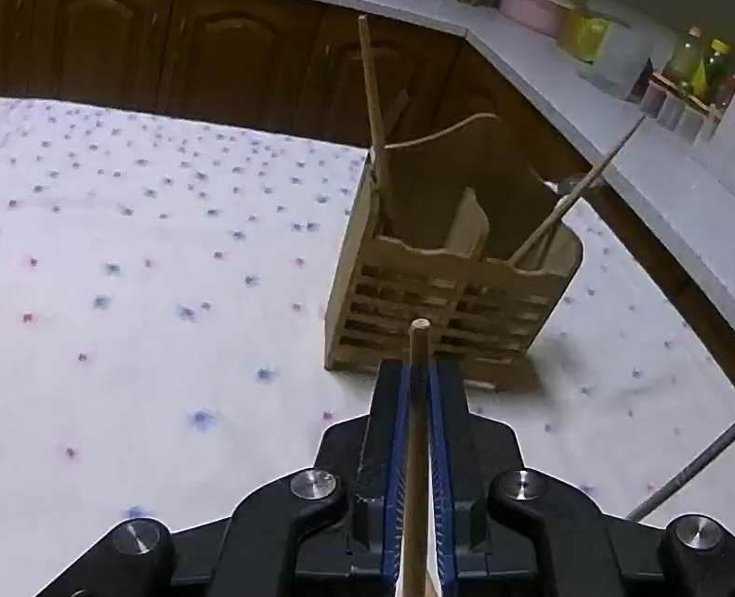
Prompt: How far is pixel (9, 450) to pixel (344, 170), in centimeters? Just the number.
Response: 46.5

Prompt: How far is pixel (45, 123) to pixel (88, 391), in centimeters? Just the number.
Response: 36.1

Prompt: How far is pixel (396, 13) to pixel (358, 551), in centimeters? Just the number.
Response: 137.4

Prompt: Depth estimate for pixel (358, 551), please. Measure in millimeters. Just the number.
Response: 68

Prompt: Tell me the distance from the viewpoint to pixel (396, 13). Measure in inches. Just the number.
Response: 49.0

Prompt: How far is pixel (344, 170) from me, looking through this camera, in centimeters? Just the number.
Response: 63.5

